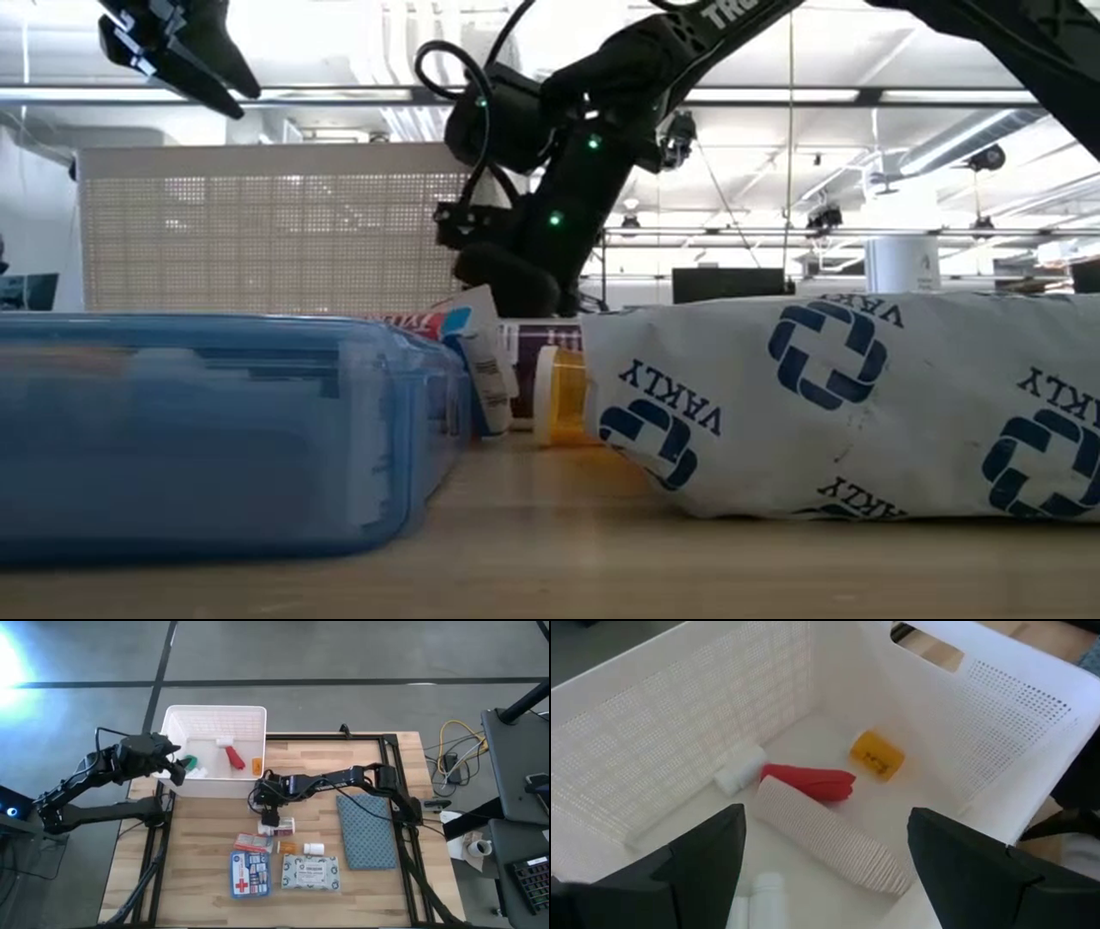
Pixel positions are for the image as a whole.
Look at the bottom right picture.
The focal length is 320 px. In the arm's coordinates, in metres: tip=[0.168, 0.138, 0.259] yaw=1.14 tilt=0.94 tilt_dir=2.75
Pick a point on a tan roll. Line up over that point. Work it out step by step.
Tan roll: at (824, 843)
Where the gripper would land: (824, 925)
Offset right in the image ≈ 0.002 m
Offset up in the image ≈ 0.084 m
Image right, in the arm's axes = (cos(yaw), sin(yaw)) = (cos(1.14), sin(1.14)) = (0.418, 0.909)
Image up, in the arm's axes = (-sin(yaw), cos(yaw)) = (-0.909, 0.418)
Move = offset right · image right + offset up · image up = 0.002 · (0.418, 0.909) + 0.084 · (-0.909, 0.418) = (-0.076, 0.037) m
New position = tip + move = (0.168, 0.138) + (-0.076, 0.037) = (0.092, 0.175) m
Distance to move = √((-0.076)² + 0.037²) = 0.085 m
Lined up before moving (within 0.02 m)? 0.085 ≥ 0.02, so no
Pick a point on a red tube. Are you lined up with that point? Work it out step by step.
Red tube: at (810, 779)
Where the gripper would land: (824, 925)
Offset right in the image ≈ -0.011 m
Offset up in the image ≈ 0.152 m
Image right, in the arm's axes = (cos(yaw), sin(yaw)) = (cos(1.14), sin(1.14)) = (0.418, 0.909)
Image up, in the arm's axes = (-sin(yaw), cos(yaw)) = (-0.909, 0.418)
Move = offset right · image right + offset up · image up = -0.011 · (0.418, 0.909) + 0.152 · (-0.909, 0.418) = (-0.143, 0.054) m
New position = tip + move = (0.168, 0.138) + (-0.143, 0.054) = (0.025, 0.192) m
Distance to move = √((-0.143)² + 0.054²) = 0.153 m
Lined up (within 0.02 m)? 0.153 ≥ 0.02, so no
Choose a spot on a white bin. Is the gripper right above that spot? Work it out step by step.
White bin: at (993, 699)
Where the gripper would land: (824, 925)
Offset right in the image ≈ 0.158 m
Offset up in the image ≈ 0.162 m
Image right, in the arm's axes = (cos(yaw), sin(yaw)) = (cos(1.14), sin(1.14)) = (0.418, 0.909)
Image up, in the arm's axes = (-sin(yaw), cos(yaw)) = (-0.909, 0.418)
Move = offset right · image right + offset up · image up = 0.158 · (0.418, 0.909) + 0.162 · (-0.909, 0.418) = (-0.081, 0.211) m
New position = tip + move = (0.168, 0.138) + (-0.081, 0.211) = (0.087, 0.349) m
Distance to move = √((-0.081)² + 0.211²) = 0.226 m
Lined up (within 0.02 m)? 0.226 ≥ 0.02, so no
